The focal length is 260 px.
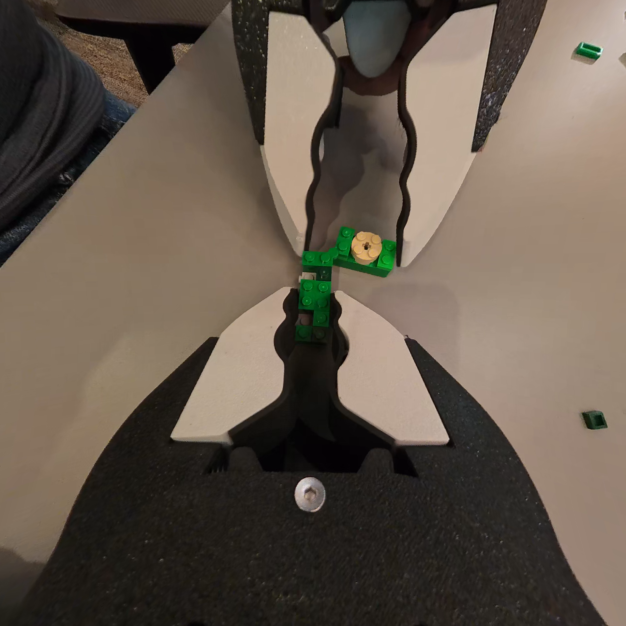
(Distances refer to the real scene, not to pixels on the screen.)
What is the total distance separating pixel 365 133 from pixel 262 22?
100 millimetres

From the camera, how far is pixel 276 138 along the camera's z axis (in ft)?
0.369

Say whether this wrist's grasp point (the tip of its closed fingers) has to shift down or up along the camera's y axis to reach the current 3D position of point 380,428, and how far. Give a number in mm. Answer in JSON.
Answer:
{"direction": "down", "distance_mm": 38}

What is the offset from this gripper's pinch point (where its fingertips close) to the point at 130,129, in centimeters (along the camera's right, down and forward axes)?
(-12.3, -11.4, 3.3)

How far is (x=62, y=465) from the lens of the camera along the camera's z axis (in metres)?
0.129

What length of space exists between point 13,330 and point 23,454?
6.6cm

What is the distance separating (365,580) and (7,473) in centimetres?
18.3

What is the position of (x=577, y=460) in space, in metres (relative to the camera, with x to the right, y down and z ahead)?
(0.132, 0.073, 0.131)

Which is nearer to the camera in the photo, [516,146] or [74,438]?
[74,438]

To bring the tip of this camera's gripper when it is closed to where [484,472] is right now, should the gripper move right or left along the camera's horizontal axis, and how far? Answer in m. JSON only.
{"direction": "right", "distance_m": 0.037}

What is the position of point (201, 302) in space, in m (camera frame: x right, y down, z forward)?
(-0.063, -0.006, 0.149)

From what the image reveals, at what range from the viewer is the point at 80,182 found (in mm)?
166

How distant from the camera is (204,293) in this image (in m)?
0.151

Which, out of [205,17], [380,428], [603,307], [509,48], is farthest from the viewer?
[205,17]

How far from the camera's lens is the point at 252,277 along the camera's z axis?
0.153 m

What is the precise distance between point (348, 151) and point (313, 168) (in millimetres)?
75

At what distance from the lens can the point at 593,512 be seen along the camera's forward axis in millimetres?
125

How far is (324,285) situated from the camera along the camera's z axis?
0.132m

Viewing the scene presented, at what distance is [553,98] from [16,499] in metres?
0.396

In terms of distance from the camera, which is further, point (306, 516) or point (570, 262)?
point (570, 262)

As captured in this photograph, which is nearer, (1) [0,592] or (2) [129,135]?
(1) [0,592]

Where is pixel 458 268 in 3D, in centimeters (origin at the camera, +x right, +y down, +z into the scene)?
(8.6, -2.6, 15.5)

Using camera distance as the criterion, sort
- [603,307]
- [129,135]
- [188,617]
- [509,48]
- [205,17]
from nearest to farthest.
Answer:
[188,617] → [509,48] → [603,307] → [129,135] → [205,17]

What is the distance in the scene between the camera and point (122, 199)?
16.4 centimetres

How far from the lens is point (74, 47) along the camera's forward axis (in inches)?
42.50

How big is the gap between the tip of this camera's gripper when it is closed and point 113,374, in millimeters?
114

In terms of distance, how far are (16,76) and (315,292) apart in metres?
0.230
